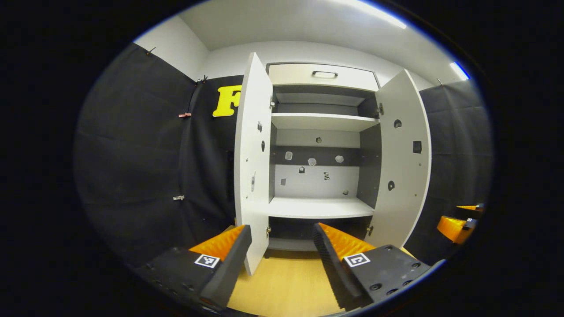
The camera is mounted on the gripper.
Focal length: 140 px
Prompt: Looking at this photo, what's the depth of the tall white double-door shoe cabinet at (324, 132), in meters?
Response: About 0.758 m.

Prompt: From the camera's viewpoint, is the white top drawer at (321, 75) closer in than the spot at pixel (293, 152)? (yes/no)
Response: Yes.

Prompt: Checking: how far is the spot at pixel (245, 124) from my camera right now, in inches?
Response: About 12.1 in.

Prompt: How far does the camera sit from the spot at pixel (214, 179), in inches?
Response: About 32.5 in.

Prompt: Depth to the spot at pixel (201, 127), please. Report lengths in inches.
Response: About 33.0 in.

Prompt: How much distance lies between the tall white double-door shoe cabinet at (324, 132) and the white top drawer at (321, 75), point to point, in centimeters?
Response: About 36.7 cm.

